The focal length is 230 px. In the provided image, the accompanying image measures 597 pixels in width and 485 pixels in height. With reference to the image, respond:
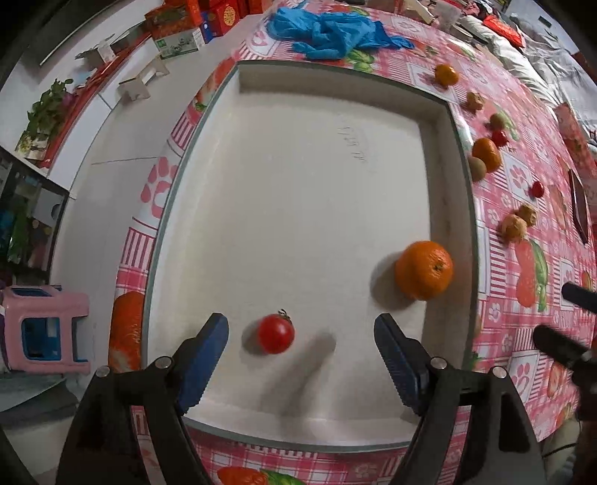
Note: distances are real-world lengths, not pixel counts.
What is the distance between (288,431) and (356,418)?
5.1 cm

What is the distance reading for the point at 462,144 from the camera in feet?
0.48

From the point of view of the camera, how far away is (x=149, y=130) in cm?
86.0

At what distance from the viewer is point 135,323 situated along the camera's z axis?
12.1cm

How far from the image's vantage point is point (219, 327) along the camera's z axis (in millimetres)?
100

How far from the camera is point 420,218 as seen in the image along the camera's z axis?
0.17 meters

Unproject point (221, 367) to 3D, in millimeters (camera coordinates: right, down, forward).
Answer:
(-56, 79, 142)

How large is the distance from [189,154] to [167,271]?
85 mm

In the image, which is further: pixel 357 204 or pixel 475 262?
pixel 357 204

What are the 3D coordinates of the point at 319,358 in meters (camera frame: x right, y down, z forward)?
(0.012, 0.070, 0.145)

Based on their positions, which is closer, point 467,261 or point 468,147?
point 467,261

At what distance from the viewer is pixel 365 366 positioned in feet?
0.47

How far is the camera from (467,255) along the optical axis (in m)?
0.13

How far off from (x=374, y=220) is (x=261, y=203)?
8.5 centimetres

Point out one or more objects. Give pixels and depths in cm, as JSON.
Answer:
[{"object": "tray", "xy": [443, 194], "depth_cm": 17.0}, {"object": "mandarin", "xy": [424, 270], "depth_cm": 12.5}, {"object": "cherry tomato", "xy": [276, 332], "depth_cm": 12.9}]

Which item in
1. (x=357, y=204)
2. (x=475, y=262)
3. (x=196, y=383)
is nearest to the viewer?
(x=196, y=383)

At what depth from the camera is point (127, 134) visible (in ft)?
2.81

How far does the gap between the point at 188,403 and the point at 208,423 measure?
0.317 feet
